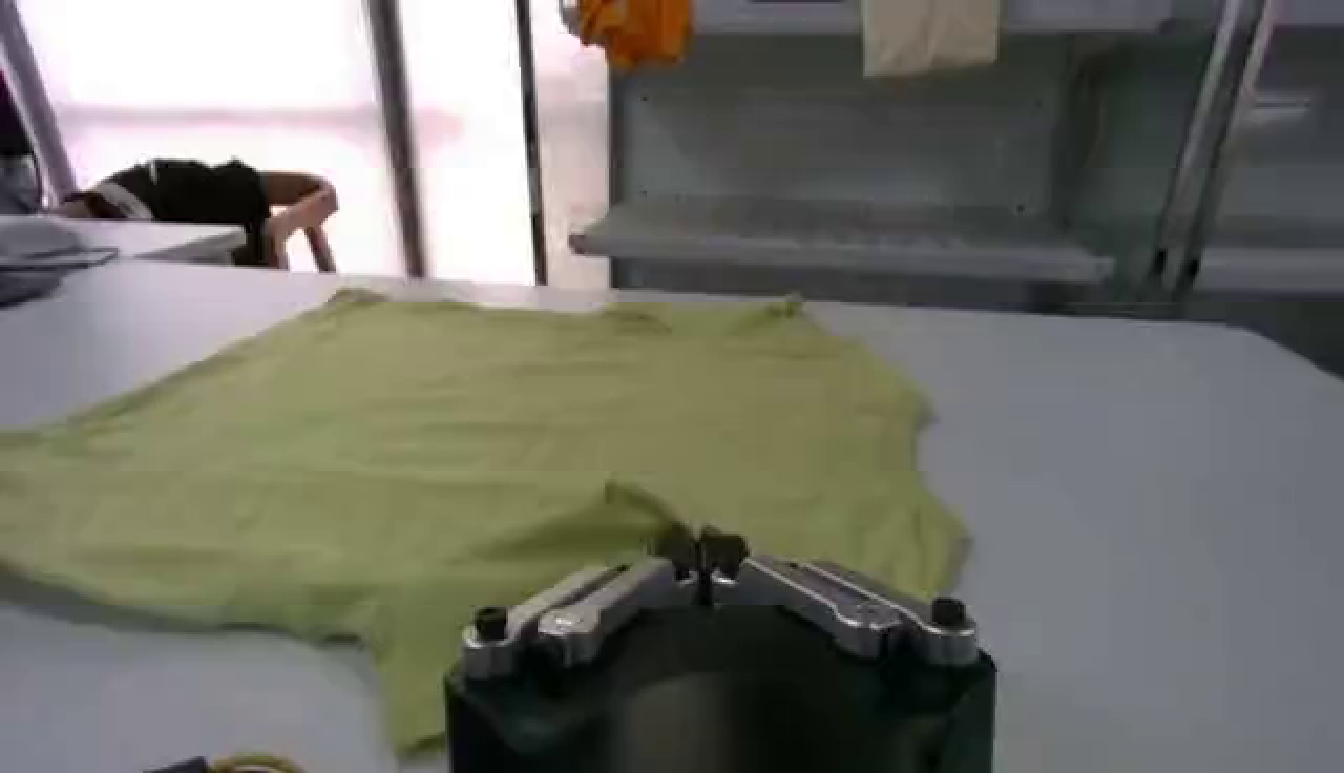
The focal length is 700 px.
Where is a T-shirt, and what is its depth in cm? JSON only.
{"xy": [465, 429], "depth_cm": 41.5}
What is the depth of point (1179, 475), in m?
0.375
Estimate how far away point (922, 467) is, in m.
0.383
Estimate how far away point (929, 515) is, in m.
0.326
